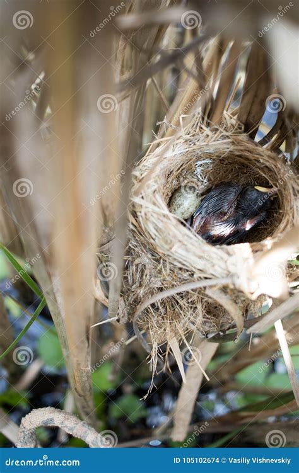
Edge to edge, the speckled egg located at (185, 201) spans 0.6 in.
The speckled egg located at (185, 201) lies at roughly 14.7 in from the camera.
